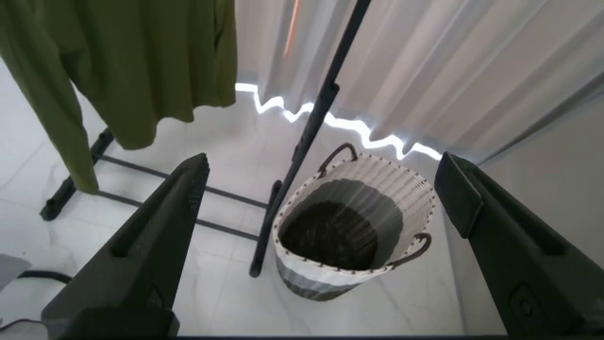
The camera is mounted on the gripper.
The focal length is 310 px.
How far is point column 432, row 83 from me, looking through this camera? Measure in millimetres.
Roughly 1243 mm.
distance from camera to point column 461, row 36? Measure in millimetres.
The camera is 1055 mm from point column 461, row 36.
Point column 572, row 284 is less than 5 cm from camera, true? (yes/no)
no
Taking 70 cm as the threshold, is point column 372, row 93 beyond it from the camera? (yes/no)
yes
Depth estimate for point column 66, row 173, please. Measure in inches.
Its depth is about 42.7 in.
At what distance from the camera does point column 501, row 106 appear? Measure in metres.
I'd estimate 1.244 m.
